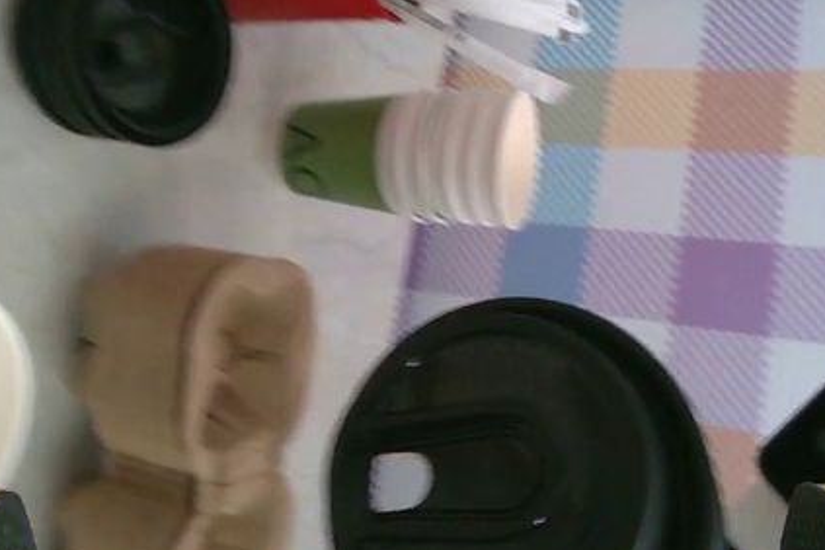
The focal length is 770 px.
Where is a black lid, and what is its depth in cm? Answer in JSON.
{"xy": [560, 545], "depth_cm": 14.8}
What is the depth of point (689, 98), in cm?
78.2
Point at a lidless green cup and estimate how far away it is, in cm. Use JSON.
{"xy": [330, 137], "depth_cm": 50.0}
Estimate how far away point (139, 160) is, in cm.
42.1
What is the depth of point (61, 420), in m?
0.39
